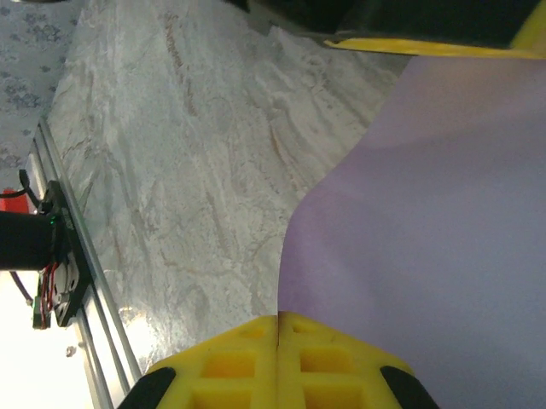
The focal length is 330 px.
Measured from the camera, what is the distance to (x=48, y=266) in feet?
1.176

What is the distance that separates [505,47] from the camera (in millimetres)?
71

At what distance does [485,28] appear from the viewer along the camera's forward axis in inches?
2.69

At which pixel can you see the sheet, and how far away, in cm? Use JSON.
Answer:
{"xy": [427, 213], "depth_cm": 11.4}

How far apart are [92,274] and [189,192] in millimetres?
166

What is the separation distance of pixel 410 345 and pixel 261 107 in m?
0.133

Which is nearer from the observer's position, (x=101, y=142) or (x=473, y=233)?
(x=473, y=233)

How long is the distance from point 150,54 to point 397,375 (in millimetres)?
317

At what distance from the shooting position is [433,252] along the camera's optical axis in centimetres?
11.2

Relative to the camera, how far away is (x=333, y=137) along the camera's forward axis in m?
0.146

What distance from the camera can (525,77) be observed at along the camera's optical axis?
10.1 cm

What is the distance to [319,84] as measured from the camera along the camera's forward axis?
156 millimetres

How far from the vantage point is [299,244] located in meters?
0.151

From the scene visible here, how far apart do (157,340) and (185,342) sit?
0.033 meters

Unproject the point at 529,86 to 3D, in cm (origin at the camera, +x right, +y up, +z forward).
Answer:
(7.7, 3.6, 10.0)

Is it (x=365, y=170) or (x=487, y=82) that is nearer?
(x=487, y=82)

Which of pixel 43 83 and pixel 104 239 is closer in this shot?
pixel 104 239

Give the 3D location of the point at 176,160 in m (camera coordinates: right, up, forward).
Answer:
(-0.070, 0.031, 0.236)
